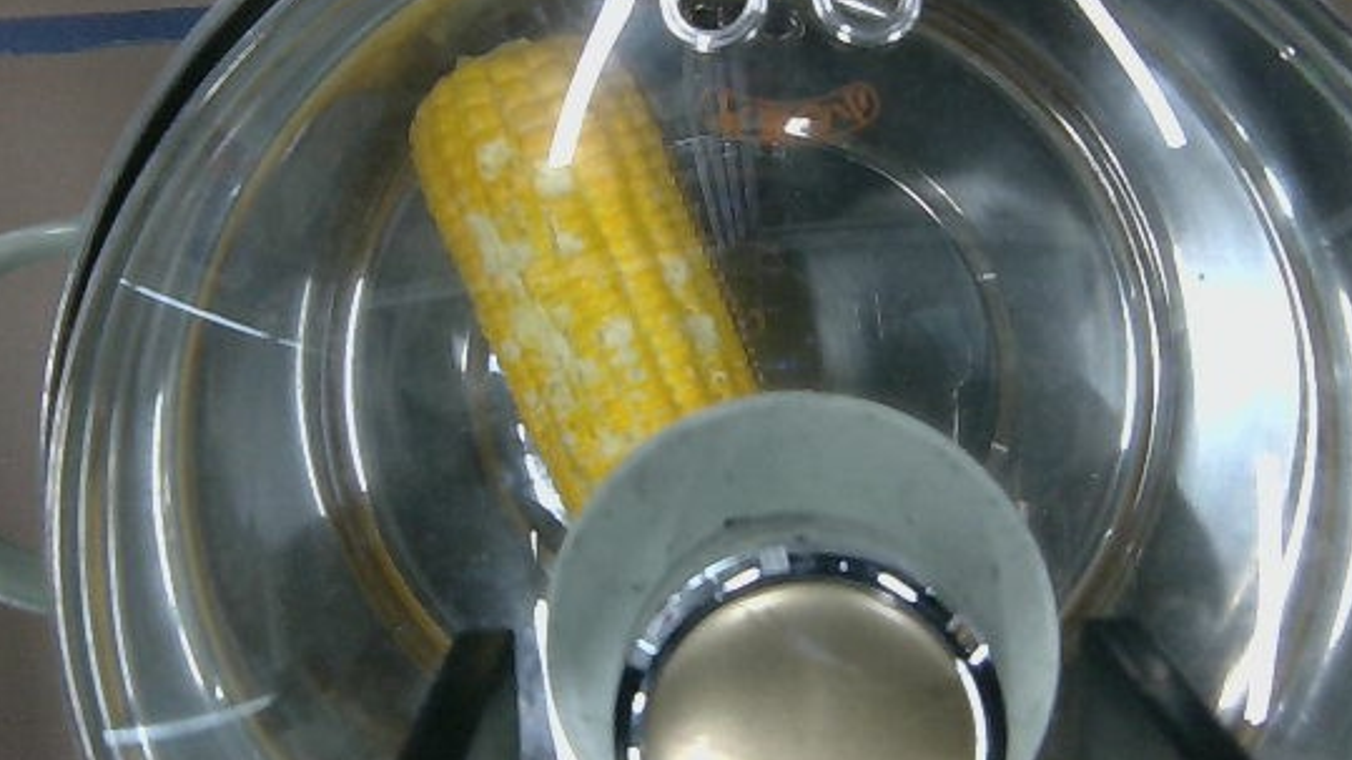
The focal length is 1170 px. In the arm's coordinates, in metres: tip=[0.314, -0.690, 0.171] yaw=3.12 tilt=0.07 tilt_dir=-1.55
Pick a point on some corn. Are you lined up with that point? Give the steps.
Corn: at (578, 249)
Where the gripper would land: (793, 668)
Offset right in the image ≈ -0.036 m
Offset up in the image ≈ 0.055 m
Image right, in the arm's axes = (cos(yaw), sin(yaw)) = (cos(3.12), sin(3.12)) = (-1.000, 0.022)
Image up, in the arm's axes = (-sin(yaw), cos(yaw)) = (-0.022, -1.000)
Move = offset right × image right + offset up × image up = -0.036 × (-1.000, 0.022) + 0.055 × (-0.022, -1.000) = (0.035, -0.056) m
Goal = tip + move = (0.314, -0.690) + (0.035, -0.056) = (0.349, -0.746) m
Distance to move = √(0.035² + (-0.056)²) = 0.066 m
Lined up (within 0.02 m)? 0.066 ≥ 0.02, so no
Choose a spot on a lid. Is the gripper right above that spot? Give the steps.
Lid: at (342, 437)
Where the gripper would land: (793, 668)
Offset right in the image ≈ -0.086 m
Offset up in the image ≈ 0.018 m
Image right, in the arm's axes = (cos(yaw), sin(yaw)) = (cos(3.12), sin(3.12)) = (-1.000, 0.022)
Image up, in the arm's axes = (-sin(yaw), cos(yaw)) = (-0.022, -1.000)
Move = offset right × image right + offset up × image up = -0.086 × (-1.000, 0.022) + 0.018 × (-0.022, -1.000) = (0.086, -0.020) m
Goal = tip + move = (0.314, -0.690) + (0.086, -0.020) = (0.400, -0.710) m
Distance to move = √(0.086² + (-0.020)²) = 0.088 m
Lined up (within 0.02 m)? 0.088 ≥ 0.02, so no
